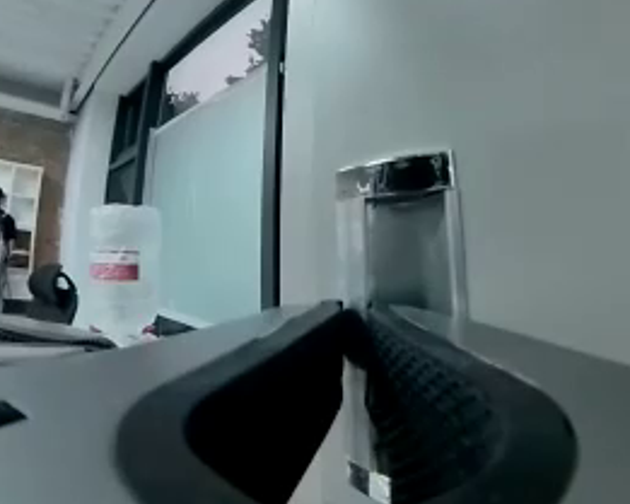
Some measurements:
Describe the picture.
A gripper's two dark fingers point toward a shiny metal fitting on a pale surface, with a window, a wrapped white roll-like object, a chair and part of a person in the room behind.
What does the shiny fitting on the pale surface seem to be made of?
Polished metal, perhaps chrome-plated
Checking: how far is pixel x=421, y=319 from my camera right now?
106 millimeters.
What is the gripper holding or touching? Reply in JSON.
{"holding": null, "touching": "unclear"}
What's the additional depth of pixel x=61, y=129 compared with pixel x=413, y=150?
3456 millimeters.
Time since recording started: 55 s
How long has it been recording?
55 seconds
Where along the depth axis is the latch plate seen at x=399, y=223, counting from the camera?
114 millimeters.
